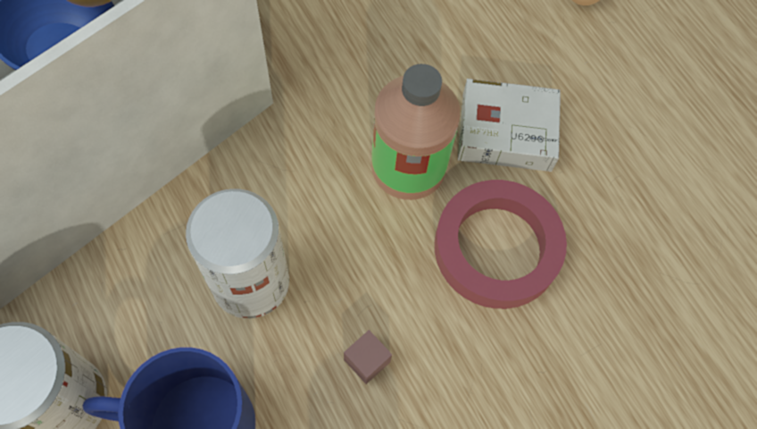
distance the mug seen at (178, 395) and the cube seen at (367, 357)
15.5 centimeters
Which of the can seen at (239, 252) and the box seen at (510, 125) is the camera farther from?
The box
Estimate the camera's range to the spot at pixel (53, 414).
52.2 centimeters
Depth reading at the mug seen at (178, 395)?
61.7 centimeters
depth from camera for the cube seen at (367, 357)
61.1 centimeters
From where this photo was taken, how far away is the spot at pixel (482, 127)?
70.0 centimeters
